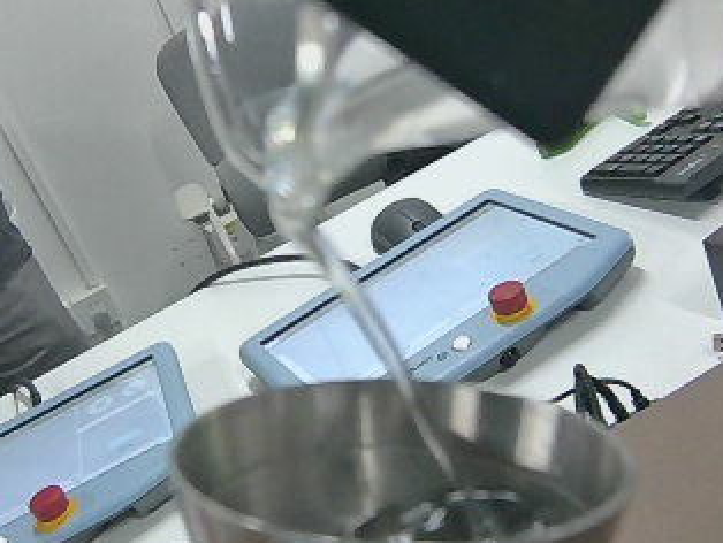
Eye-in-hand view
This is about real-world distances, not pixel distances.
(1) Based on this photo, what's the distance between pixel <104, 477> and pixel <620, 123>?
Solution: 25.6 in
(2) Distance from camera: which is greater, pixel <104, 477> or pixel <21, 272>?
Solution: Pixel <21, 272>
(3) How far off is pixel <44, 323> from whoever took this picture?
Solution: 57.6 in
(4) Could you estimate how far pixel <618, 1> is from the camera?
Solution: 3.8 in
